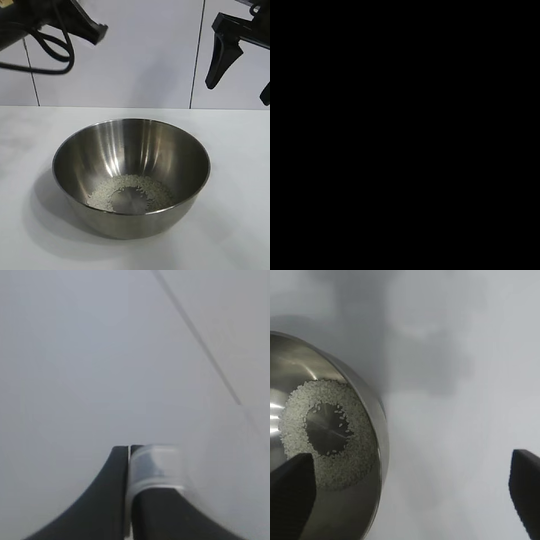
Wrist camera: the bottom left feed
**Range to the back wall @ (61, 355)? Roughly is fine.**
Around 24 cm

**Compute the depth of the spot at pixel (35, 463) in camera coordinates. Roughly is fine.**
Around 25 cm

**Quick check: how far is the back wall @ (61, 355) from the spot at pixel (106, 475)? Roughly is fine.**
Around 17 cm

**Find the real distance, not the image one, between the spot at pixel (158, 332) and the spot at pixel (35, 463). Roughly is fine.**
Around 16 cm

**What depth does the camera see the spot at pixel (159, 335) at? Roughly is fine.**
Around 27 cm

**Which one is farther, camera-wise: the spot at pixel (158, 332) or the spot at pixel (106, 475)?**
The spot at pixel (158, 332)

